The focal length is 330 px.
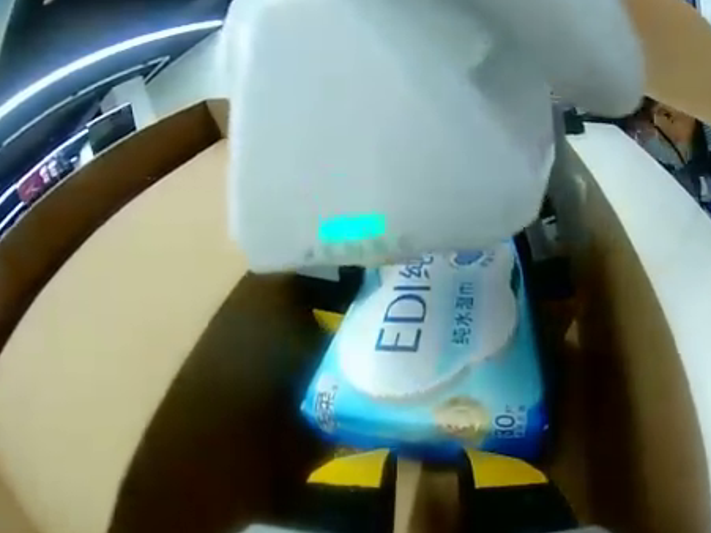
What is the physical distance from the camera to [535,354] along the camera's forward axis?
12.0 centimetres

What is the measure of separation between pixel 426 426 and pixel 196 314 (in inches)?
4.02

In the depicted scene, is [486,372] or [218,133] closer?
[486,372]

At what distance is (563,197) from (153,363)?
0.168 meters

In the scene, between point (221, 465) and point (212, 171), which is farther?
point (212, 171)

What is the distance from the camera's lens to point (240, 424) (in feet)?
0.412

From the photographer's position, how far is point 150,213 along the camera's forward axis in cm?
18.1

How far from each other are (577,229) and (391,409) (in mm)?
107

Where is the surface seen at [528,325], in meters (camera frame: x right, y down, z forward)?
(0.076, 0.025, 0.129)

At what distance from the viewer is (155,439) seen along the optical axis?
8.8 cm

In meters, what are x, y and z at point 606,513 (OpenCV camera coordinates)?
(0.099, 0.101, 0.077)

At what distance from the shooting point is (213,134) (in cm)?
27.2

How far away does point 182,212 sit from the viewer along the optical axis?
0.595ft

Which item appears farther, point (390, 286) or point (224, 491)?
point (390, 286)

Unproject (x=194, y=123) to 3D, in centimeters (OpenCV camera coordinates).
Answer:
(-14.7, -12.8, 25.1)

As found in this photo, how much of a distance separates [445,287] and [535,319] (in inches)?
1.78

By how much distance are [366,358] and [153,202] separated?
0.569ft

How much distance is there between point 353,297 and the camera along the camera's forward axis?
16.9cm

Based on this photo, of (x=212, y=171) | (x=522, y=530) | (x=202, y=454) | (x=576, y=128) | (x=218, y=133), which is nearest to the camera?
(x=522, y=530)

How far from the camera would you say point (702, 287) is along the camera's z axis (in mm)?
142

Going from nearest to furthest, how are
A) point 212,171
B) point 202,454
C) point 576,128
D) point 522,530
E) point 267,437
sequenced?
point 522,530
point 202,454
point 267,437
point 212,171
point 576,128

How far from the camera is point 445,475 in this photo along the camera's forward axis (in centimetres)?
12.6

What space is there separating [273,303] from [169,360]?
60 mm
